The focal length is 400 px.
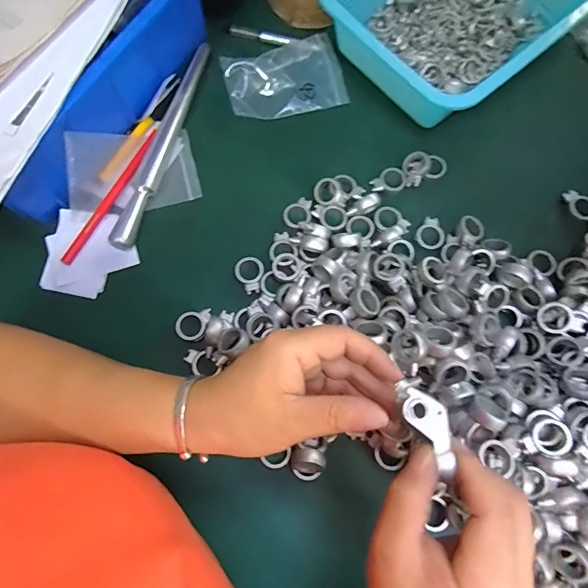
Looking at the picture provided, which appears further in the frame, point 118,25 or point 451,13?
point 451,13

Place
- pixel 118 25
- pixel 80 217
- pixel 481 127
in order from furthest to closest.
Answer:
pixel 481 127 → pixel 80 217 → pixel 118 25

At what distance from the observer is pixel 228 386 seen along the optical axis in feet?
0.750

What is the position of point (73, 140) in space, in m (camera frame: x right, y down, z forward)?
(-0.192, -0.133, 0.346)

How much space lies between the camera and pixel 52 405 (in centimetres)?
24.0

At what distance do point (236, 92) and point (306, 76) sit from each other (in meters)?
0.076

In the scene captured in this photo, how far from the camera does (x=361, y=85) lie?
423mm

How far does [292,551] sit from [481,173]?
0.389 metres

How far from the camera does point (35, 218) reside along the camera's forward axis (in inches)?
14.78

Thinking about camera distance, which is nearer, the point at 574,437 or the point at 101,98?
the point at 574,437

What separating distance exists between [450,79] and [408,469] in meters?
0.388

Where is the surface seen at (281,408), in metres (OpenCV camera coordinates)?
(-0.007, 0.063, 0.220)

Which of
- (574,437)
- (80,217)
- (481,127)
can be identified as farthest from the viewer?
(481,127)

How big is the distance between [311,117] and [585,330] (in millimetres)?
318

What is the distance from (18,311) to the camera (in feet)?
1.256

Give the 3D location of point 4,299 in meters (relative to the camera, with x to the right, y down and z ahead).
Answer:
(-0.280, 0.006, 0.384)

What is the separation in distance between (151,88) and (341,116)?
19.5cm

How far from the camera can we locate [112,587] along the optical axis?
0.598ft

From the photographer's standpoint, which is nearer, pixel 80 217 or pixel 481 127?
pixel 80 217

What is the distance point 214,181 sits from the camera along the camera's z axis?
394mm

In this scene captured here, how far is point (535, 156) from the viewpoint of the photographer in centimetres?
41.4

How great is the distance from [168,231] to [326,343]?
225 millimetres

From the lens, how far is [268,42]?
43.2 cm
